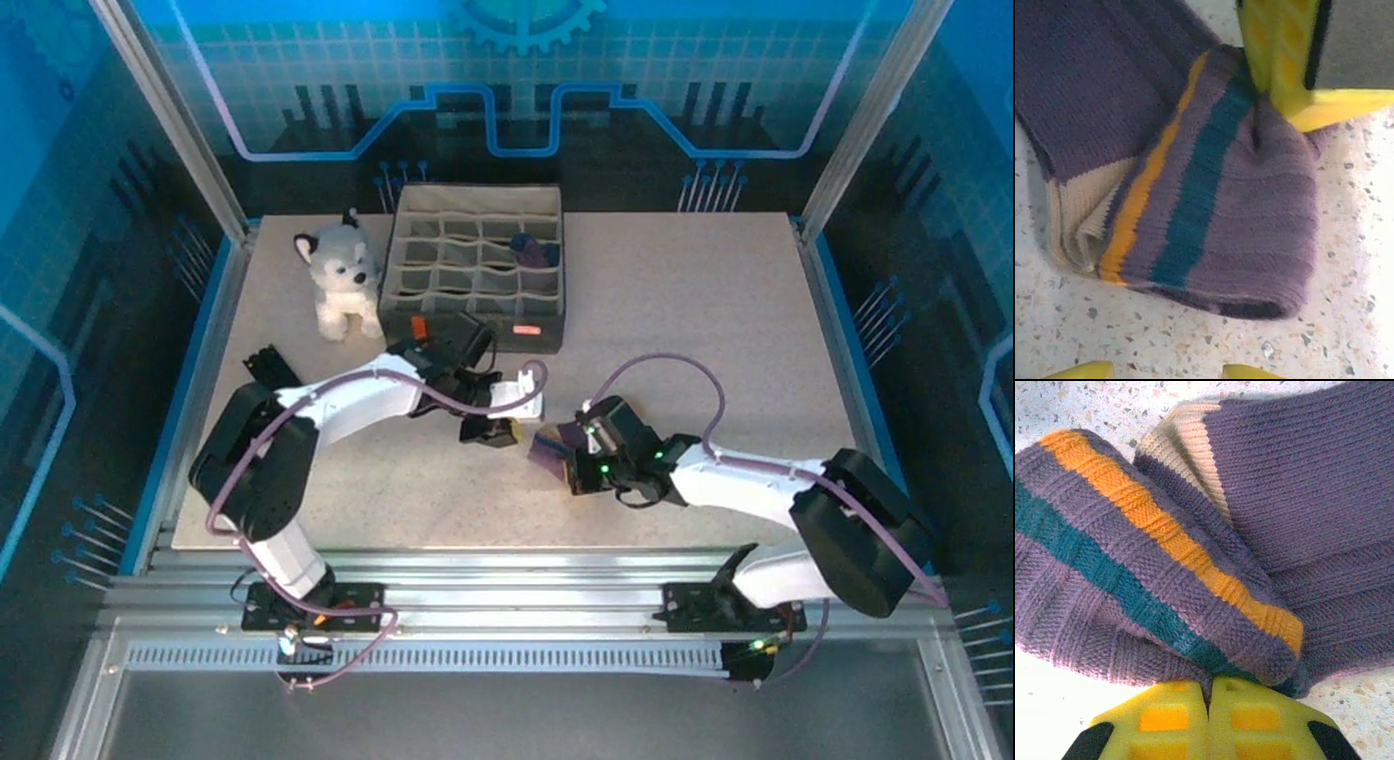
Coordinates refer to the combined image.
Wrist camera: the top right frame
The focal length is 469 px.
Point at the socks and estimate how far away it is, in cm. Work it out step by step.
Position in the image: (1138, 112)
Edge pixels: (1038, 157), (1244, 59)
Apparent size = sqrt((1244 - 1038)^2 + (157 - 59)^2) = 228 px
Real size ≈ 8.1 cm
Depth = focal length * real size / apparent size = 469 * 8.1 / 228 = 16.7 cm
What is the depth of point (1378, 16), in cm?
10.4
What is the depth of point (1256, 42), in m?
0.145
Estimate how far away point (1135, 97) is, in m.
0.176
